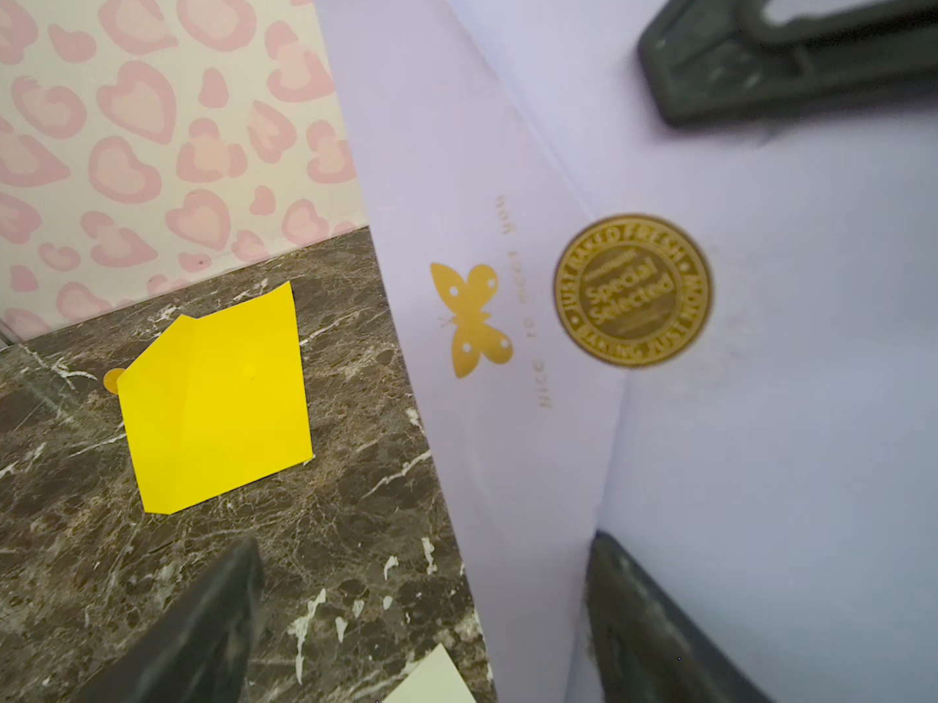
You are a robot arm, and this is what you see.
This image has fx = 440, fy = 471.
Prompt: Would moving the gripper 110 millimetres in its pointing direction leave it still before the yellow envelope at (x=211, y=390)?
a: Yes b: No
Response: a

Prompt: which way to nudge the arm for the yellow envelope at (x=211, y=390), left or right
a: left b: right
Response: a

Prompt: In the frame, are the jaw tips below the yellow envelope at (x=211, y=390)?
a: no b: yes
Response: b

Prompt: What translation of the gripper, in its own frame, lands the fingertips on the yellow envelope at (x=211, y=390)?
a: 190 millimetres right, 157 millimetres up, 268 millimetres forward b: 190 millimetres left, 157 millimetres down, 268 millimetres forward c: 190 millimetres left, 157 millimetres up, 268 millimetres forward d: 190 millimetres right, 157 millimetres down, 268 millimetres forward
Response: b

